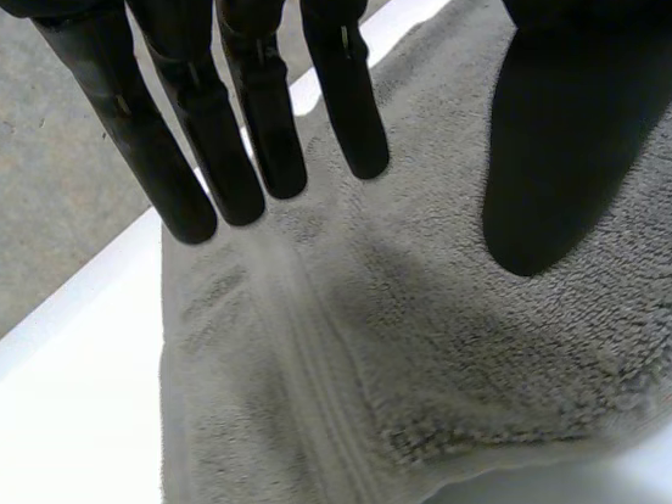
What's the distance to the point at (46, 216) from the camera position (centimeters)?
55.5 centimeters
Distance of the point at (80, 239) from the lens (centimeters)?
58.0 centimeters
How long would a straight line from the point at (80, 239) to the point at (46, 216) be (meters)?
0.046 meters
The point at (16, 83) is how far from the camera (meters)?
0.511 meters
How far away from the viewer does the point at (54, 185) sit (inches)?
21.7 inches
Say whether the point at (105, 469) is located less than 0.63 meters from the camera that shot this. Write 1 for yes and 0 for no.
1
